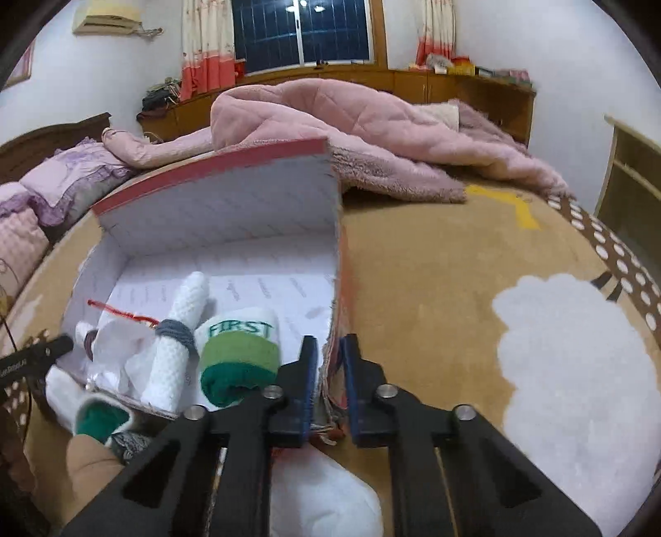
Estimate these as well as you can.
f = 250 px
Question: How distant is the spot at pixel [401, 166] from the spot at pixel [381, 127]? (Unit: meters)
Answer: Just about 0.100 m.

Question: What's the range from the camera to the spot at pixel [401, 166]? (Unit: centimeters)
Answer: That's 30.6 cm.

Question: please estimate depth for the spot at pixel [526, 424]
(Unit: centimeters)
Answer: It's about 10.0 cm away.

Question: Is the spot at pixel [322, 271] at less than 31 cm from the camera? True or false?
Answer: true

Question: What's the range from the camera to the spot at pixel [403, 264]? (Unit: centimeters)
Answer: 21.7 cm, roughly.

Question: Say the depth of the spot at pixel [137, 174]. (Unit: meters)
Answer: The depth is 0.816 m.

